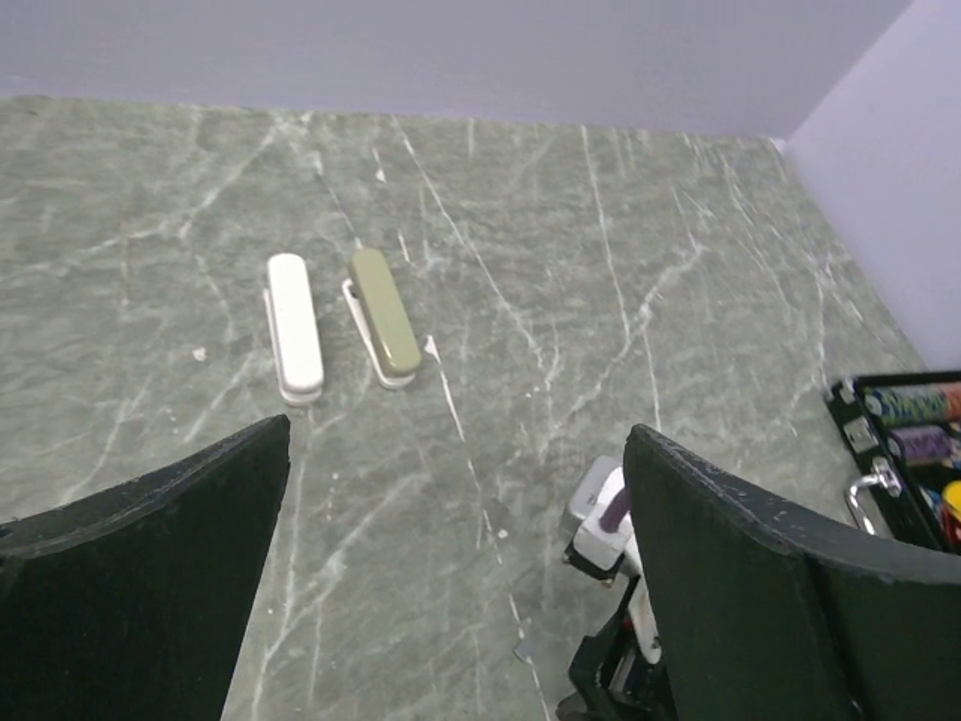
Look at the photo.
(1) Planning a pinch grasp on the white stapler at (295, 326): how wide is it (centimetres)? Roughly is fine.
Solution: 3 centimetres
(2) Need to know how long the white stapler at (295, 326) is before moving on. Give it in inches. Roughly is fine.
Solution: It measures roughly 4 inches.
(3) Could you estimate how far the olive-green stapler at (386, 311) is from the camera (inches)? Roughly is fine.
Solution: 17 inches or so.
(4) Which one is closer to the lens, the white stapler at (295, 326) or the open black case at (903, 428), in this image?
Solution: The white stapler, by the look of it.
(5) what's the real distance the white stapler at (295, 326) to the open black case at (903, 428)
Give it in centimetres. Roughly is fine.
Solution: That's roughly 57 centimetres.
